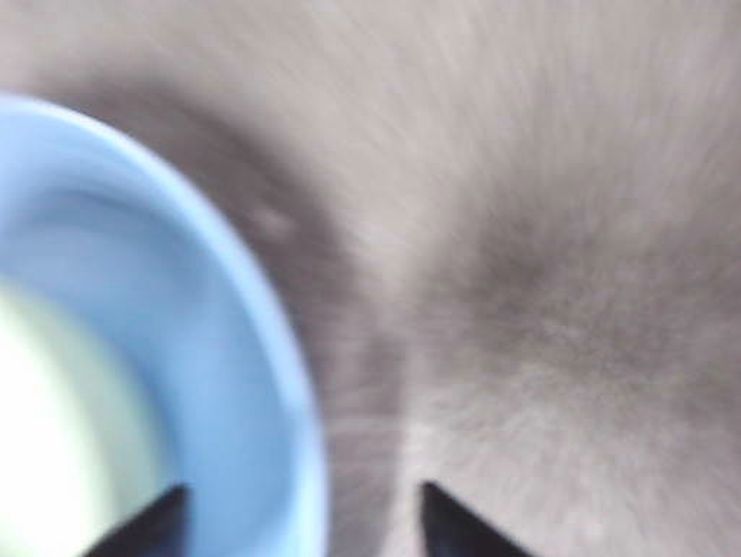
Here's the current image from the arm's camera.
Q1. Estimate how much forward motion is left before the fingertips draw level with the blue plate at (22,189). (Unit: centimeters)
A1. 9.4cm

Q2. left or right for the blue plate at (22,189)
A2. left

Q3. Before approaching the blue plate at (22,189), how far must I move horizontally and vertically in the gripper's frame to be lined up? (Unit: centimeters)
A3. left 8.3cm, then up 4.5cm

